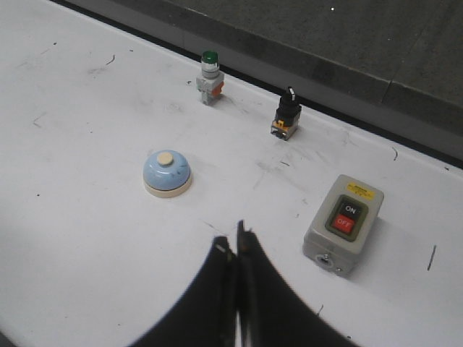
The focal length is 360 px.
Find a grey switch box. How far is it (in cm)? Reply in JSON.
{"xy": [338, 231], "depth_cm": 36.7}
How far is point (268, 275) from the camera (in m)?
0.086
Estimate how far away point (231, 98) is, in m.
0.586
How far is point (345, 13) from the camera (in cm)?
59.3
